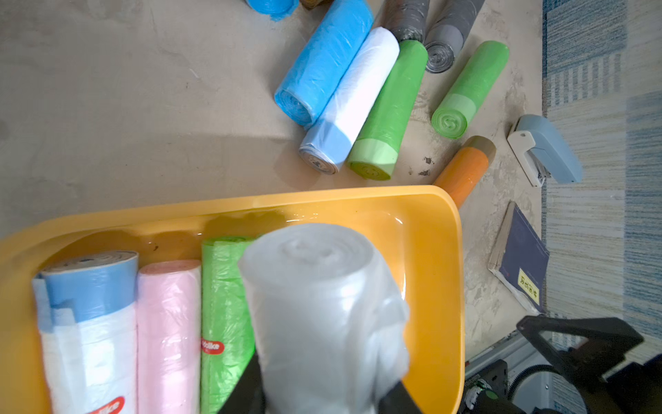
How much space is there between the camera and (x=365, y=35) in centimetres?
23.4

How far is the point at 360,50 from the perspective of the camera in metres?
0.23

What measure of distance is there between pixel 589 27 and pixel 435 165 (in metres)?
0.46

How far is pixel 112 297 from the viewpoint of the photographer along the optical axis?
5.46 inches

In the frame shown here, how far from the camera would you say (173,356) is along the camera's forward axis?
15.9 centimetres

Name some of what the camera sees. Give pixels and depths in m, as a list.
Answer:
- green rolls (221, 323): 0.170 m
- dark book (523, 261): 0.431 m
- white boxed roll (90, 340): 0.134 m
- storage box (440, 250): 0.267 m

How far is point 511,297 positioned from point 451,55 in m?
0.43

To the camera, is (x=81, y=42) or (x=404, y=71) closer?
(x=81, y=42)

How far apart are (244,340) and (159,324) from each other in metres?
0.06

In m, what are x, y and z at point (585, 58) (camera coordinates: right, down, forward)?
(0.525, -0.262, 0.455)

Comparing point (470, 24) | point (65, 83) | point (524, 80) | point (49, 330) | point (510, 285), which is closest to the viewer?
point (49, 330)

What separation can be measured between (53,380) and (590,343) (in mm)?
374

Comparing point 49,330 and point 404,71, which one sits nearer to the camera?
point 49,330

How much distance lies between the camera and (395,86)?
0.25 meters

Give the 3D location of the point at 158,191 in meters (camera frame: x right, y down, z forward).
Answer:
(-0.130, -0.007, 0.187)

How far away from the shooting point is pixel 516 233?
421 millimetres

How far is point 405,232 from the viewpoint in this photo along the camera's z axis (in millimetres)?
300

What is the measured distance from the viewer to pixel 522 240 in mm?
432
